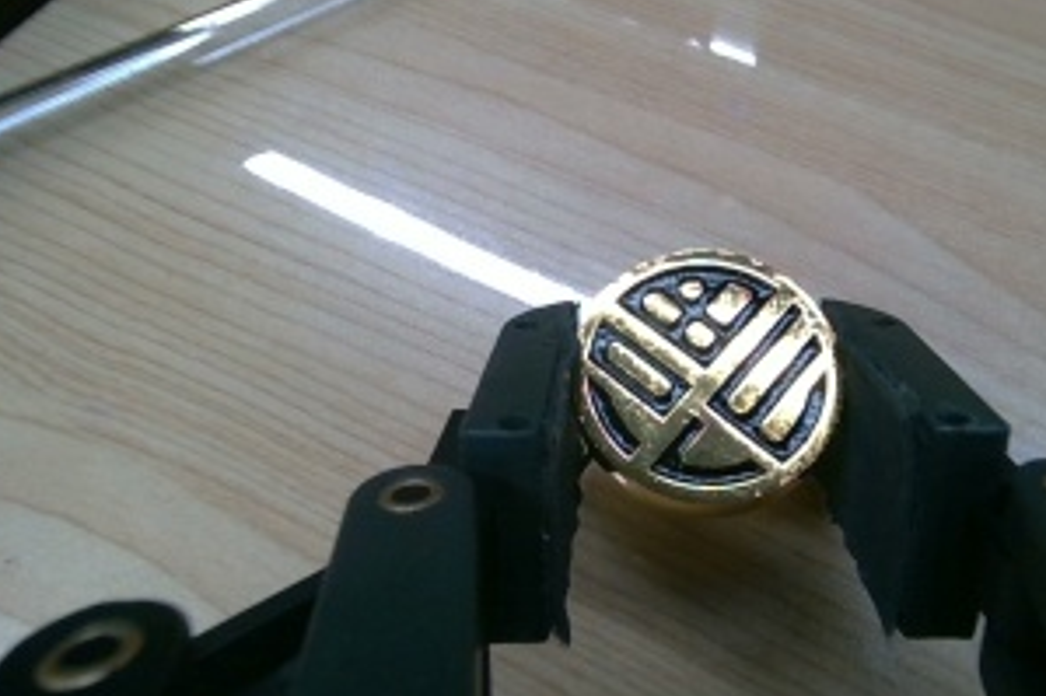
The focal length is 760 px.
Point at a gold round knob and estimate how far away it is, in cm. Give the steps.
Position in the image: (708, 386)
Edges: (708, 250), (708, 508)
Size in the image = 508 - 250 = 258 px
Actual size ≈ 3.1 cm
Depth = focal length × actual size / size in the image = 760 × 3.1 / 258 = 9.1 cm
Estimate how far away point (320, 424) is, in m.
0.121
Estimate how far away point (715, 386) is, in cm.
8.7
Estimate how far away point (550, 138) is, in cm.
14.6
